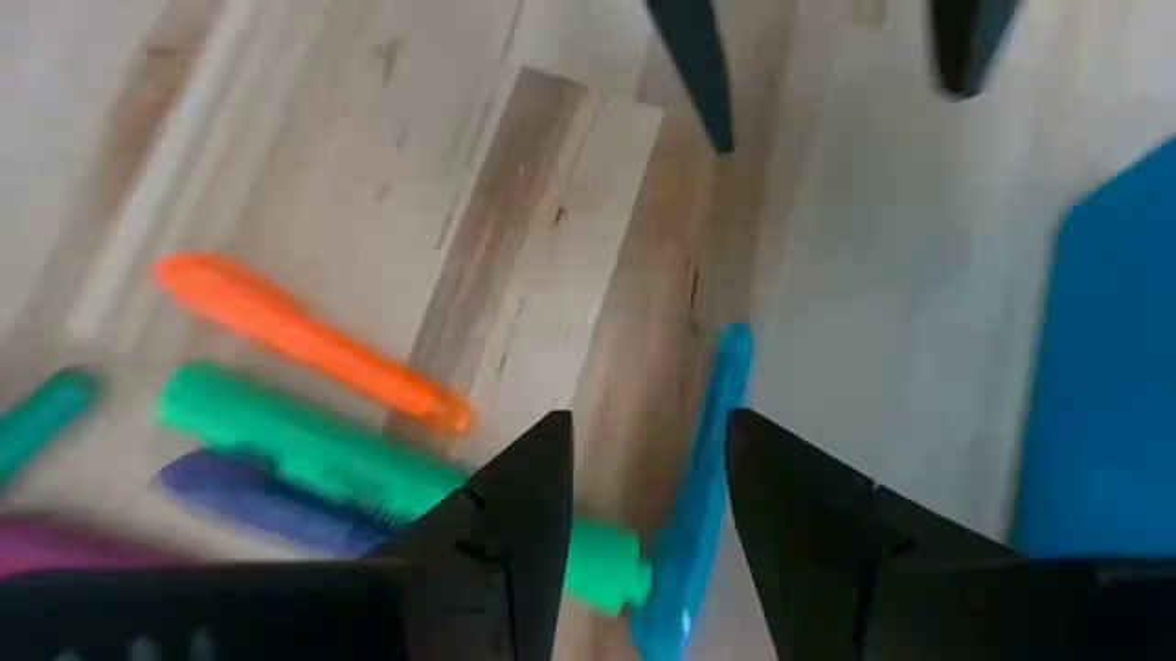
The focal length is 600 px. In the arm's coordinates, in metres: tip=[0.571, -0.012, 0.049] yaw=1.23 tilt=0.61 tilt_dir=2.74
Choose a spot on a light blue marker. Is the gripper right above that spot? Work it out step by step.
Light blue marker: at (695, 481)
Where the gripper would land: (632, 445)
Offset right in the picture ~ 0.016 m
Offset up in the picture ~ -0.009 m
Picture right, in the arm's axes = (cos(yaw), sin(yaw)) = (cos(1.23), sin(1.23)) = (0.334, 0.942)
Picture up, in the arm's axes = (-sin(yaw), cos(yaw)) = (-0.942, 0.334)
Move = offset right * picture right + offset up * picture up = 0.016 * (0.334, 0.942) + (-0.009) * (-0.942, 0.334) = (0.014, 0.012) m
Goal = tip + move = (0.571, -0.012) + (0.014, 0.012) = (0.585, 0.000) m
Distance to move = sqrt(0.014**2 + 0.012**2) = 0.018 m
Lined up (within 0.02 m)? 0.018 < 0.02, so yes
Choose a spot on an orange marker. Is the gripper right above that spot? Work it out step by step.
Orange marker: at (302, 335)
Where the gripper would land: (632, 445)
Offset right in the picture ~ -0.082 m
Offset up in the picture ~ 0.026 m
Picture right, in the arm's axes = (cos(yaw), sin(yaw)) = (cos(1.23), sin(1.23)) = (0.334, 0.942)
Picture up, in the arm's axes = (-sin(yaw), cos(yaw)) = (-0.942, 0.334)
Move = offset right * picture right + offset up * picture up = -0.082 * (0.334, 0.942) + 0.026 * (-0.942, 0.334) = (-0.052, -0.069) m
Goal = tip + move = (0.571, -0.012) + (-0.052, -0.069) = (0.519, -0.081) m
Distance to move = sqrt((-0.052)**2 + (-0.069)**2) = 0.086 m
Lined up (within 0.02 m)? 0.086 >= 0.02, so no
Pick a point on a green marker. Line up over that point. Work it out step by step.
Green marker: at (377, 472)
Where the gripper would land: (632, 445)
Offset right in the picture ~ -0.060 m
Offset up in the picture ~ -0.007 m
Picture right, in the arm's axes = (cos(yaw), sin(yaw)) = (cos(1.23), sin(1.23)) = (0.334, 0.942)
Picture up, in the arm's axes = (-sin(yaw), cos(yaw)) = (-0.942, 0.334)
Move = offset right * picture right + offset up * picture up = -0.060 * (0.334, 0.942) + (-0.007) * (-0.942, 0.334) = (-0.013, -0.059) m
Goal = tip + move = (0.571, -0.012) + (-0.013, -0.059) = (0.558, -0.071) m
Distance to move = sqrt((-0.013)**2 + (-0.059)**2) = 0.060 m
Lined up already (within 0.02 m)? 0.060 >= 0.02, so no
